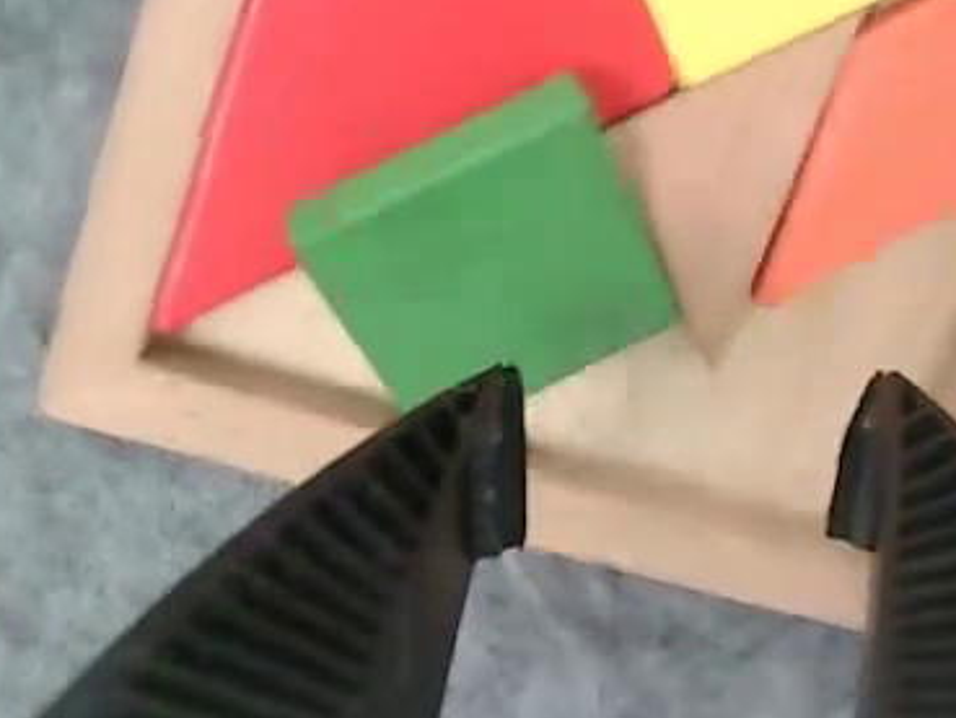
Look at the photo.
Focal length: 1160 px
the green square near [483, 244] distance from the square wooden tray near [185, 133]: 3.7 cm
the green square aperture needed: 3.7 cm
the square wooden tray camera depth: 13.4 cm
